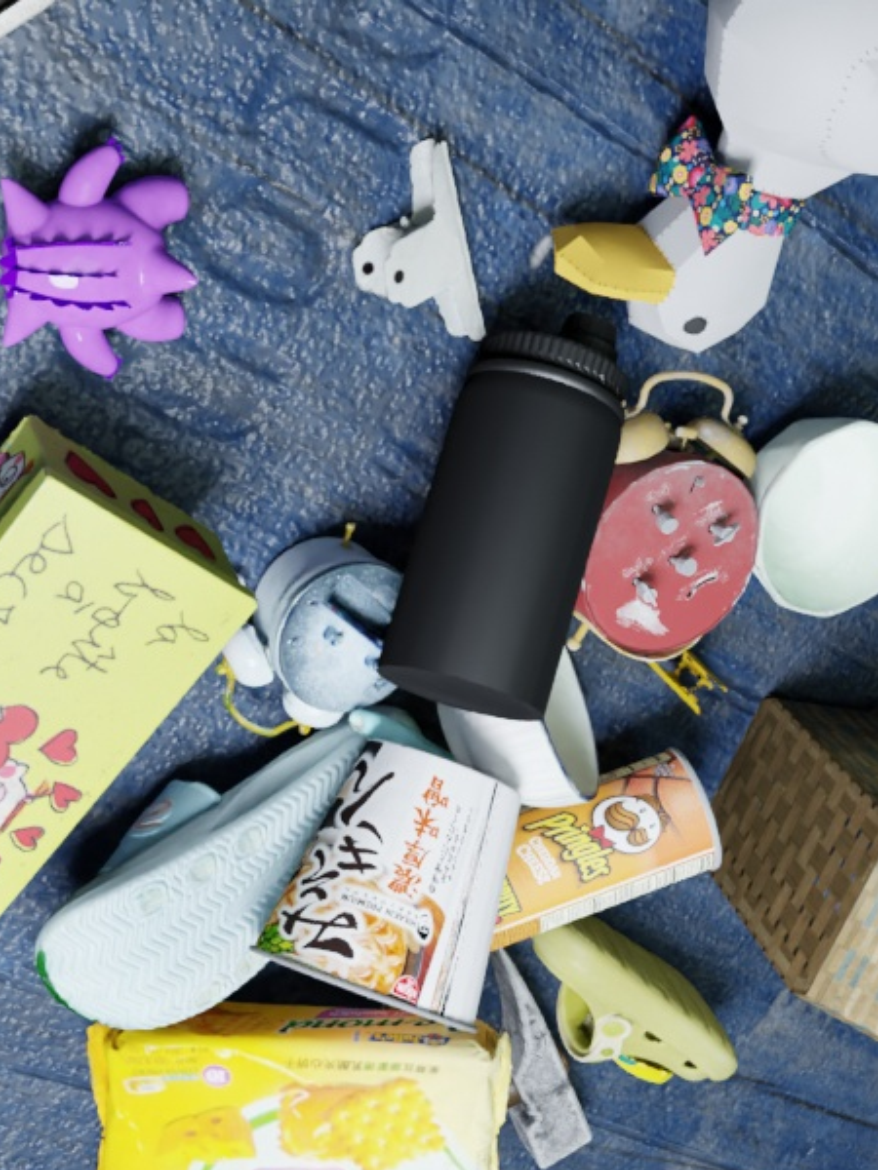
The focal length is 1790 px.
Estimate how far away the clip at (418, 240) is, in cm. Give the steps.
Edge pixels: (429, 139), (470, 340)
True span parallel to the image plane ~ 10.0 cm
Span in pixels = sqrt((470 - 429)**2 + (340 - 139)**2) = 205 px
Depth = focal length * true span / span in pixels = 1790 * 10.0 / 205 = 87.3 cm
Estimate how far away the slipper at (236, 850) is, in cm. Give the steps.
Edge pixels: (69, 1007), (417, 728)
True span parallel to the image plane ~ 23.8 cm
Span in pixels = sqrt((417 - 69)**2 + (1007 - 728)**2) = 446 px
Depth = focal length * true span / span in pixels = 1790 * 23.8 / 446 = 95.5 cm
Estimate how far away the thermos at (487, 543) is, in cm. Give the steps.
Edge pixels: (572, 314), (462, 710)
True span parallel to the image plane ~ 20.5 cm
Span in pixels = sqrt((572 - 462)**2 + (710 - 314)**2) = 411 px
Depth = focal length * true span / span in pixels = 1790 * 20.5 / 411 = 89.3 cm
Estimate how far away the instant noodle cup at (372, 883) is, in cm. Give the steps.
Edge pixels: (449, 758), (361, 996)
True span parallel to the image plane ~ 13.0 cm
Span in pixels = sqrt((449 - 361)**2 + (996 - 758)**2) = 254 px
Depth = focal length * true span / span in pixels = 1790 * 13.0 / 254 = 91.6 cm
